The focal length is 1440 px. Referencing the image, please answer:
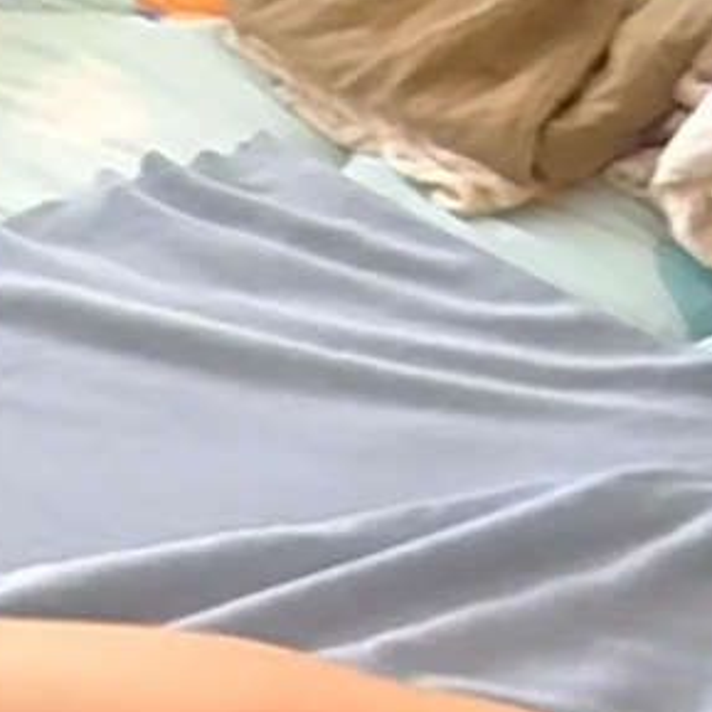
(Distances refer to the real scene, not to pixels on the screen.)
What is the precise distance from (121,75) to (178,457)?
352 millimetres

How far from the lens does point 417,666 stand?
0.50 m

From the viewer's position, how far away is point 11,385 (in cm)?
64.2

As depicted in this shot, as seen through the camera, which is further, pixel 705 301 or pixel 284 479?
pixel 705 301

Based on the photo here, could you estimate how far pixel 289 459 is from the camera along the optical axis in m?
0.61

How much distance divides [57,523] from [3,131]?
0.33 meters

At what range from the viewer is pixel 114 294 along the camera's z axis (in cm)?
69.2

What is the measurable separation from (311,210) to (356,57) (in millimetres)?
139

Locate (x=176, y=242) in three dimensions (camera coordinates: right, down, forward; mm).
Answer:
(-92, -58, 730)

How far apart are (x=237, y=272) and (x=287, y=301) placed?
35 mm

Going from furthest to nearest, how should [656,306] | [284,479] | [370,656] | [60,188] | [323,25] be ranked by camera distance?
1. [323,25]
2. [60,188]
3. [656,306]
4. [284,479]
5. [370,656]

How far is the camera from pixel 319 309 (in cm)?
69.2

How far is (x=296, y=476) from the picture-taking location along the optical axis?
609 millimetres

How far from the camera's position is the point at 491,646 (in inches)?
20.26

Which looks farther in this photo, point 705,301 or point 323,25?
point 323,25

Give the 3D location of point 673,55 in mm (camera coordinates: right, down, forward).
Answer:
(161, -154, 755)

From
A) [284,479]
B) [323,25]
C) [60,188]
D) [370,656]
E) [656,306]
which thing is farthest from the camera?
[323,25]

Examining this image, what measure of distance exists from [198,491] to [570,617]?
0.16 m

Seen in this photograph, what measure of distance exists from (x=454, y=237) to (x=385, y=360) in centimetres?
10.2

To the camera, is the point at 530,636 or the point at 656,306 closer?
the point at 530,636

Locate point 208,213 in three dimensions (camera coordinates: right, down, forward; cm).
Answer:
(-7.7, -7.5, 74.9)

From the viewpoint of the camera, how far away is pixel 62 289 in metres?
0.69

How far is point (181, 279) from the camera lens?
0.71m
